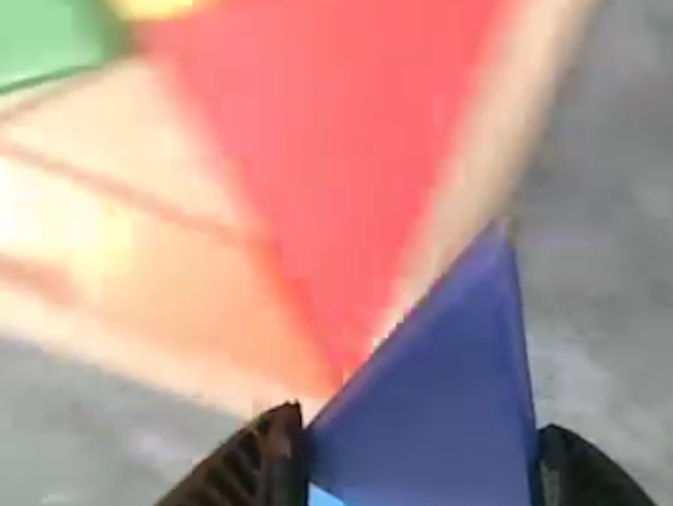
The z-distance from the camera to the dark blue triangle at pixel (438, 403) is 0.113 m.
The Euclidean distance from the dark blue triangle at pixel (438, 403) to the point at (476, 223) measures 0.041 m.
The distance of the point at (178, 286) from the point at (82, 382) is about 0.037 m.
Between the point at (146, 463) and the point at (178, 286), the one lying at greater depth is the point at (146, 463).
Checking the point at (476, 223) against the point at (82, 382), the farther from the camera turns out to be the point at (82, 382).
The camera sees the point at (249, 157) at a depth of 0.142 m.
The image puts the point at (191, 40) at a depth of 0.137 m.
